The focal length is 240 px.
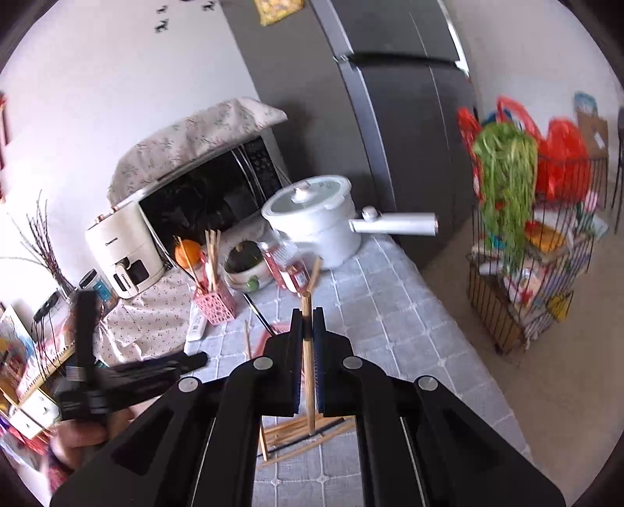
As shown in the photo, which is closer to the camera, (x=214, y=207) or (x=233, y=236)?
(x=214, y=207)

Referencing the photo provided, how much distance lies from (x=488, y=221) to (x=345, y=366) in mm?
399

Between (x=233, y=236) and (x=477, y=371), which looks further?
(x=233, y=236)

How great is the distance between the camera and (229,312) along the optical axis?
0.565 meters

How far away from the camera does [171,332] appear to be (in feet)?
2.477

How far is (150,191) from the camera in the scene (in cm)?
57.5

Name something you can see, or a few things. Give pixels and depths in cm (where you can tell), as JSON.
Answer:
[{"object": "bowl", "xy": [247, 267], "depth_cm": 61.4}, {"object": "wooden chopstick", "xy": [307, 351]}, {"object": "white appliance", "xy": [122, 249], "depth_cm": 61.2}, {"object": "microwave", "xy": [211, 198], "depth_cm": 69.2}, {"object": "white pot", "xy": [316, 221], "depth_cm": 52.7}]

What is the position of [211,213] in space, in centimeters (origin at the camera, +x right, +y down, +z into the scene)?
(-30.3, -13.9, 70.7)

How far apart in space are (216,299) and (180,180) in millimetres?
373

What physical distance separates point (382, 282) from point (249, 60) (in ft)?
3.387

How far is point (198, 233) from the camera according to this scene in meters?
0.704

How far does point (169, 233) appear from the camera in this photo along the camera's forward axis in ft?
2.128

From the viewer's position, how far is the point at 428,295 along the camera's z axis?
43.5 cm

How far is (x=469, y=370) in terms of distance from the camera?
27.9cm

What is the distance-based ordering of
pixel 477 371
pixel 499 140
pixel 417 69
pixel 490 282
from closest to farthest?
pixel 499 140 → pixel 477 371 → pixel 490 282 → pixel 417 69

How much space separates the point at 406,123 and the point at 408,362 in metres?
0.643

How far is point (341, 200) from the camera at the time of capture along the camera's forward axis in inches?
19.99

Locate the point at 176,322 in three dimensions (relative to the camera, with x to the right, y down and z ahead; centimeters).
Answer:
(-48.4, 23.9, 76.8)
